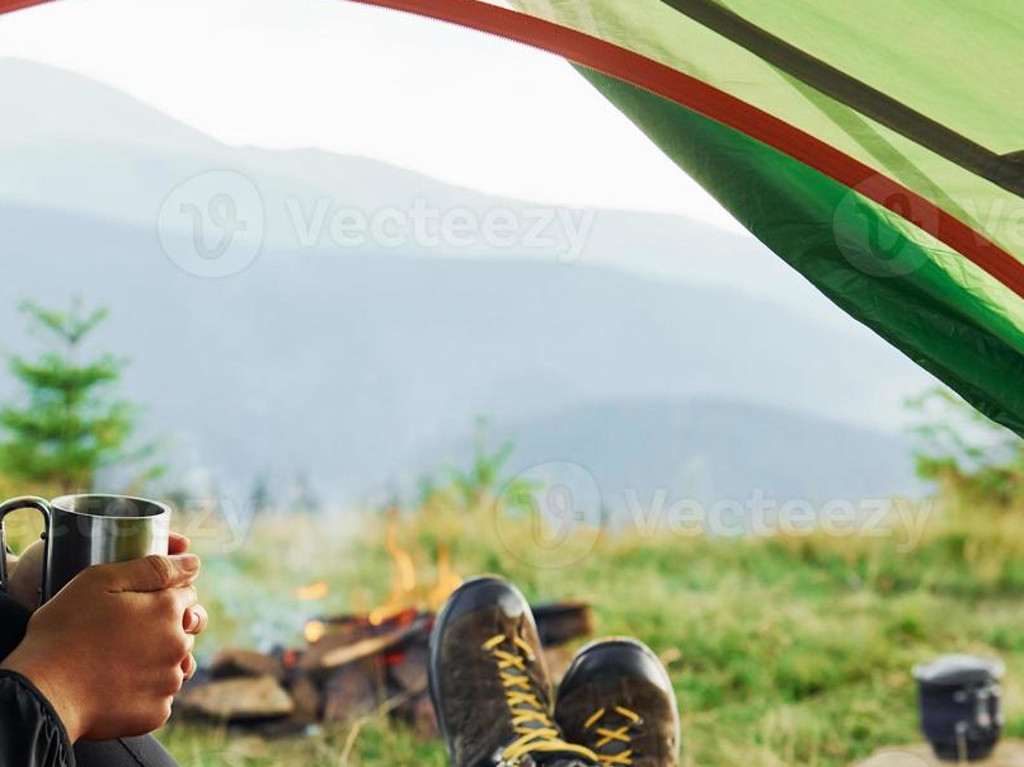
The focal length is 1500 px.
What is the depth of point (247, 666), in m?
2.857
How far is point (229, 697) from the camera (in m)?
2.770
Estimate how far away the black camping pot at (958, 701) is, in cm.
265.2
